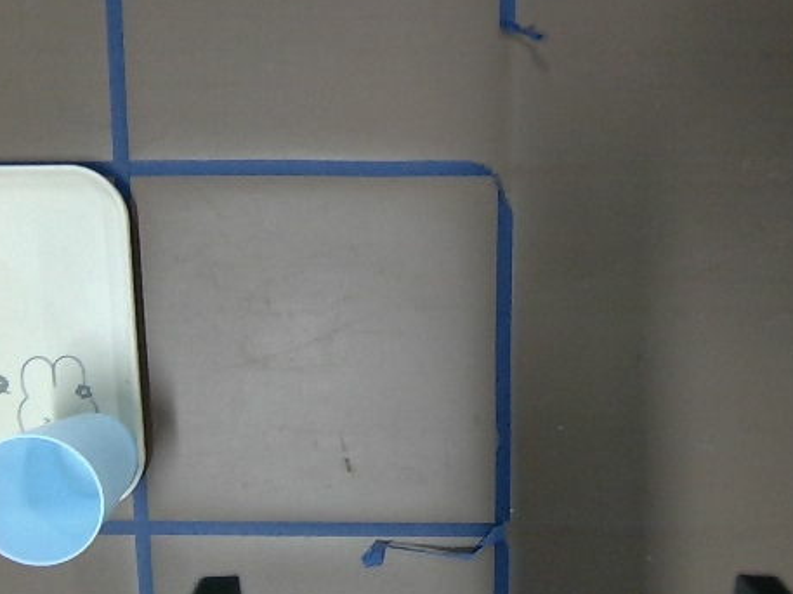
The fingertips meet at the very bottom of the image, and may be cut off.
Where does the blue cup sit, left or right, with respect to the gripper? left
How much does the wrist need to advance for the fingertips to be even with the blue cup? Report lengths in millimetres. 334
